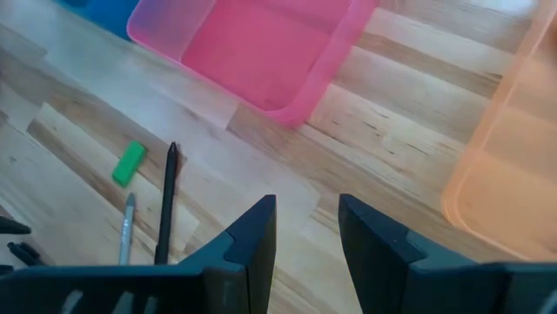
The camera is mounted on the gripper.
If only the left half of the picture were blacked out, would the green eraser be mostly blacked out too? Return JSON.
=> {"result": "yes"}
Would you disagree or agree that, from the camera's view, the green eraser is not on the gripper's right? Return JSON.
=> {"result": "agree"}
